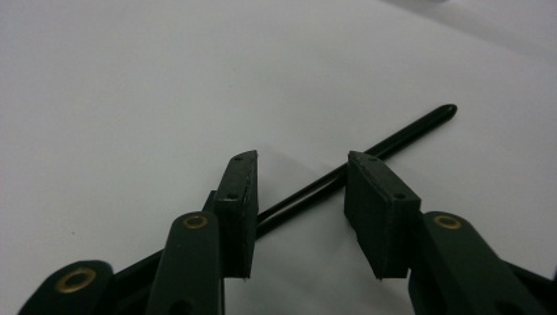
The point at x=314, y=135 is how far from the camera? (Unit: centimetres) ~12.2 centimetres
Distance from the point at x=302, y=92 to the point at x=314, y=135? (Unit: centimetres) ~2.3 centimetres
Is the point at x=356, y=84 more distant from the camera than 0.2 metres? nope
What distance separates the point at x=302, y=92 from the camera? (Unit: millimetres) ~130 millimetres
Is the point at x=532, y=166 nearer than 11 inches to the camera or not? yep
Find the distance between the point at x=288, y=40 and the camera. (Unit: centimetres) ~14.3 centimetres
